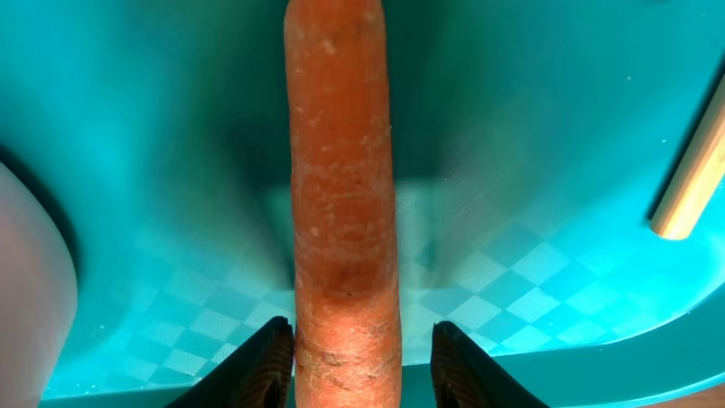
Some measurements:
<question>need to line up on the close orange carrot at pixel column 343, row 192, how much each way
I need it in m.</question>
<answer>0.003 meters left and 0.043 meters up in the end effector's frame.</answer>
<question>need to line up on the teal tray at pixel column 549, row 91, how much each way
I need it in m.</question>
<answer>0.038 meters right and 0.061 meters up in the end effector's frame.</answer>
<question>need to line up on the thin wooden stick at pixel column 700, row 169, how much each way
I need it in m.</question>
<answer>0.073 meters right and 0.045 meters up in the end effector's frame.</answer>
